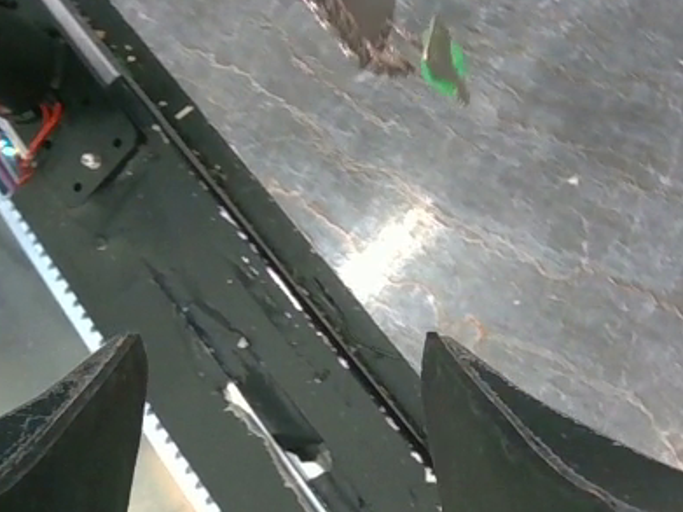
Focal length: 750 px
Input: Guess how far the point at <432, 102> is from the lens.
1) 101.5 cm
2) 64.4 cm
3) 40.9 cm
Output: 3) 40.9 cm
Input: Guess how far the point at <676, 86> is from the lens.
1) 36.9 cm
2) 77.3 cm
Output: 1) 36.9 cm
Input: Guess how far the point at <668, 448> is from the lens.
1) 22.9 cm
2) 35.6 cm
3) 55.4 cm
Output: 2) 35.6 cm
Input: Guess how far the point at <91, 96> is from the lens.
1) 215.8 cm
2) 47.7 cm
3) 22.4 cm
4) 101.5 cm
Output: 2) 47.7 cm
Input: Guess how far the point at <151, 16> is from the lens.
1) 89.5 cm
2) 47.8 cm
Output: 2) 47.8 cm
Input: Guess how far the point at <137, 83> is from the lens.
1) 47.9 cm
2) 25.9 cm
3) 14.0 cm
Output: 1) 47.9 cm
